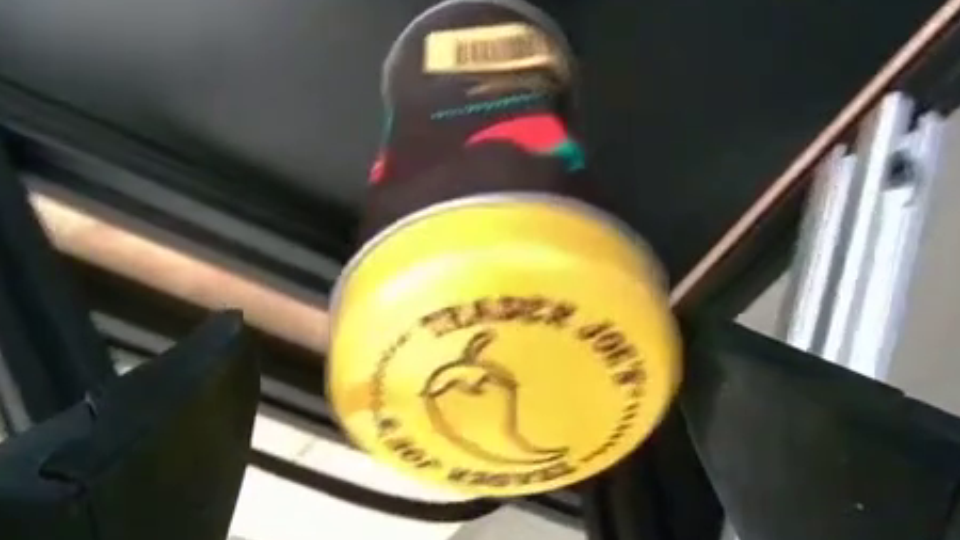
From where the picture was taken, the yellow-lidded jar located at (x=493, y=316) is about 8.7 cm away.
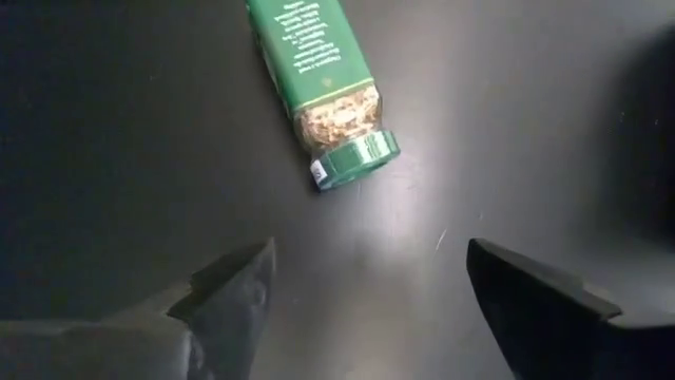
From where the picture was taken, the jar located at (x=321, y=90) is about 15.5 cm away.
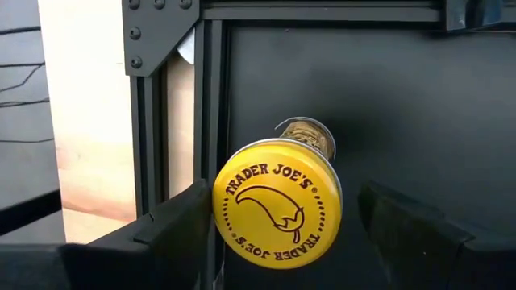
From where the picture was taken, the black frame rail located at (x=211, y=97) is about 18.7 cm away.
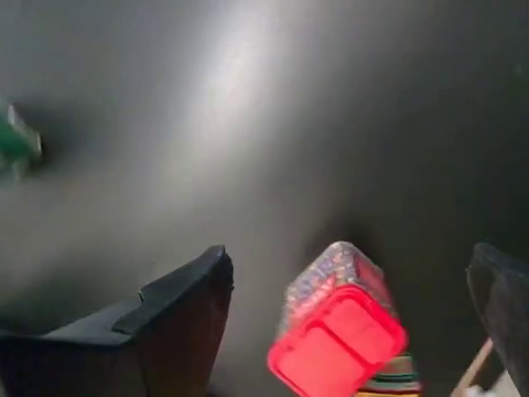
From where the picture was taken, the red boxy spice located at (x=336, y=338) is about 18.4 cm away.
